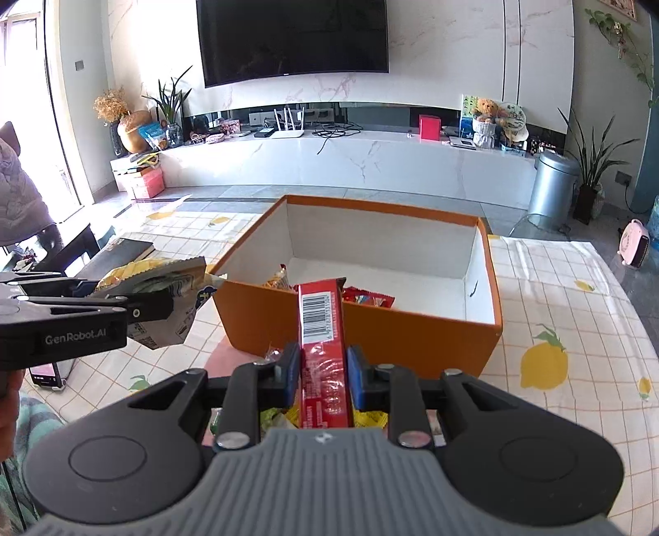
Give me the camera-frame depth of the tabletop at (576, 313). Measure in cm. 37.5 cm
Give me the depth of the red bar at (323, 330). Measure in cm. 15.2 cm
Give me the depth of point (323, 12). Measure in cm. 125.2 cm
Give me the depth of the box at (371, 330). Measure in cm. 27.4 cm
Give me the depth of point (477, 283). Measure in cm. 35.3 cm
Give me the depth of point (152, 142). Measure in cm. 187.4 cm
